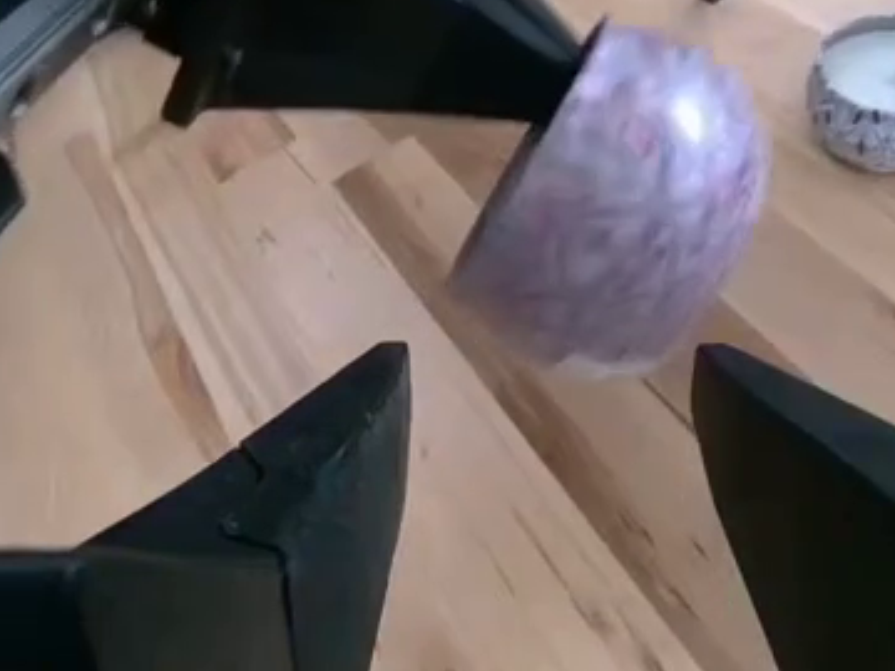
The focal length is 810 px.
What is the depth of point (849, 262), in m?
0.295
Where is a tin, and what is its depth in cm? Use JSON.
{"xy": [612, 197], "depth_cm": 11.7}
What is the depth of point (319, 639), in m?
0.066
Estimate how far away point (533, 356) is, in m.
0.134
